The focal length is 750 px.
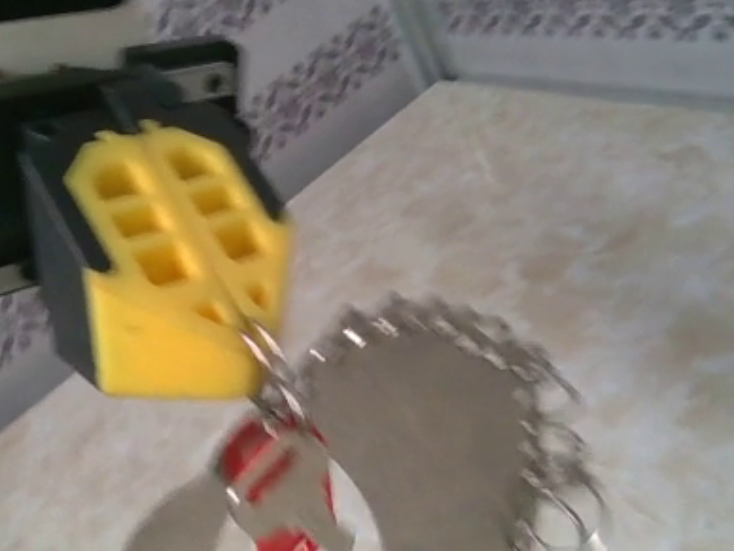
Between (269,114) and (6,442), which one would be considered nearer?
(6,442)

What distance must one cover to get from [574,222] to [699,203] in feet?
0.285

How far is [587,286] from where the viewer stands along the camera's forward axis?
0.532 metres

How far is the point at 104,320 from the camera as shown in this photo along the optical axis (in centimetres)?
15.1

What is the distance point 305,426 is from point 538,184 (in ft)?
1.749

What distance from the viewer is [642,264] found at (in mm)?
527

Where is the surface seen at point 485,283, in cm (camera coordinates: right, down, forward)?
(8.9, 0.7, 58.0)

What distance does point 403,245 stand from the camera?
669 millimetres

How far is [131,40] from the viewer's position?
0.624 ft

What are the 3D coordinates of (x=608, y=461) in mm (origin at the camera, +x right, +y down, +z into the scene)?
(133, 103, 419)

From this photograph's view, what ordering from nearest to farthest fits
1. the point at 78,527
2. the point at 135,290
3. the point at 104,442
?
the point at 135,290, the point at 78,527, the point at 104,442

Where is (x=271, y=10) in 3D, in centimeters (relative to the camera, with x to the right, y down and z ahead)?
(-10.4, -28.4, 81.2)

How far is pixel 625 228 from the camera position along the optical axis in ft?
1.845

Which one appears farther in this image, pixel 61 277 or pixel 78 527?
pixel 78 527

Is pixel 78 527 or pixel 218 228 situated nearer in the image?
pixel 218 228

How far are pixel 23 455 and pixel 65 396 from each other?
0.072 m

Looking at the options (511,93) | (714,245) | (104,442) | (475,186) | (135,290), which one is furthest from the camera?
(511,93)

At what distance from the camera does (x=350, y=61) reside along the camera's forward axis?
0.883 metres

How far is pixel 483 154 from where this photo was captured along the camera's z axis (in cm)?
72.8

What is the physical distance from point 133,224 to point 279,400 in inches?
1.98

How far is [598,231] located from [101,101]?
0.457m

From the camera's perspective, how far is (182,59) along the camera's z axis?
20.6 cm

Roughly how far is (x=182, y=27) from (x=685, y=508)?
0.636 m
